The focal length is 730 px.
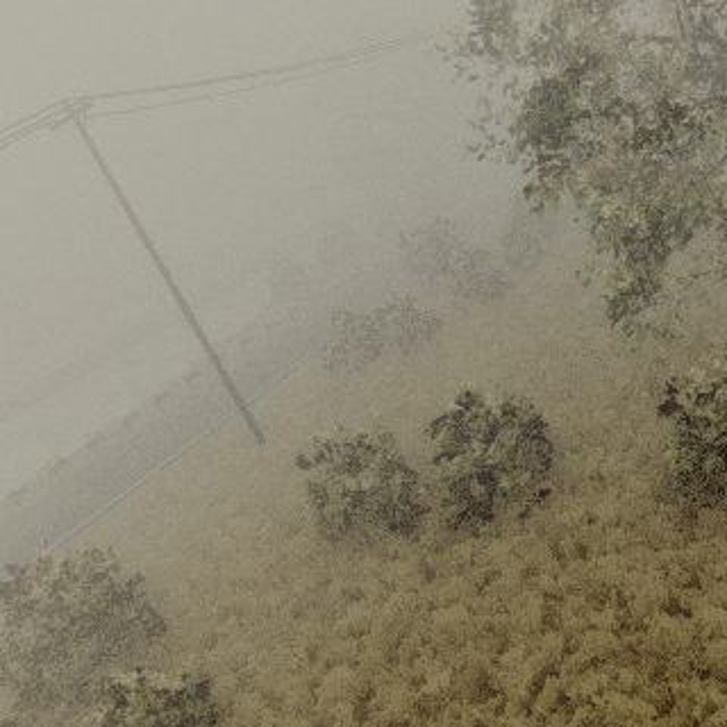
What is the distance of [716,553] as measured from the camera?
11399 mm

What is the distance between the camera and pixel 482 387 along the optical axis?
75.0 ft

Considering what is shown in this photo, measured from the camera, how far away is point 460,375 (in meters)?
24.8

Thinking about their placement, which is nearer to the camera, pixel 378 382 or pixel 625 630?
pixel 625 630

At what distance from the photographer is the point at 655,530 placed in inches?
494

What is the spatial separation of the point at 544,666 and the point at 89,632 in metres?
10.5

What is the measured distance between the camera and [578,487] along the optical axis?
15.3 m

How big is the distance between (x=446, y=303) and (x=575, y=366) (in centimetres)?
1441

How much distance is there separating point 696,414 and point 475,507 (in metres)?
5.89

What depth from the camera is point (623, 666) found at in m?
10.5

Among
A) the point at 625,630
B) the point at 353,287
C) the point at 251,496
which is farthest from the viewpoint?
the point at 353,287

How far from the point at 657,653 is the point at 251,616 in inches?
376

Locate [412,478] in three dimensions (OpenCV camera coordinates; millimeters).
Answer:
(1289, 2932, 18074)

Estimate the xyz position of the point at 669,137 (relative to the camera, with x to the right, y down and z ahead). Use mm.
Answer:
(4260, -3096, 9975)

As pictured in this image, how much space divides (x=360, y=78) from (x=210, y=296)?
81.9 feet

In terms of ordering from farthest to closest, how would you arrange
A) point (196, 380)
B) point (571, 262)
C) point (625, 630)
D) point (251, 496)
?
point (196, 380) → point (571, 262) → point (251, 496) → point (625, 630)

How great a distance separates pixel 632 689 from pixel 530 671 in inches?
64.8

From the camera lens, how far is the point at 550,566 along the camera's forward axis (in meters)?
13.2

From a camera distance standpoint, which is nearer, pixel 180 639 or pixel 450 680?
pixel 450 680

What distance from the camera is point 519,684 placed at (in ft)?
35.7

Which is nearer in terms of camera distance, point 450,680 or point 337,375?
point 450,680
